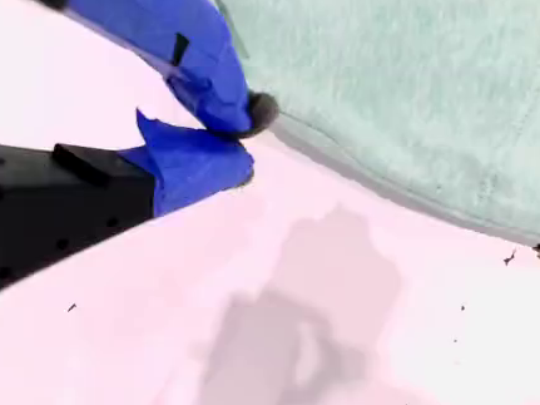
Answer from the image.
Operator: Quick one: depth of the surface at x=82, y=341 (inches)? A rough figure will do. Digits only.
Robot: 8
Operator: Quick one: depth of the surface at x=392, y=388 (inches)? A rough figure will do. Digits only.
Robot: 6
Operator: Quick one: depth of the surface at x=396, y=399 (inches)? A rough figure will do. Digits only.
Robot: 6
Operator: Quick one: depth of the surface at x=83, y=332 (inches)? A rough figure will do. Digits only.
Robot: 8
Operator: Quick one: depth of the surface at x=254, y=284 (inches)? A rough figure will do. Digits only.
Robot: 7
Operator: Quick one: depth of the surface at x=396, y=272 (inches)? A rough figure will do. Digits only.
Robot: 6
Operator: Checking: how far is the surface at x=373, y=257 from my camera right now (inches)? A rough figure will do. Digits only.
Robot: 6
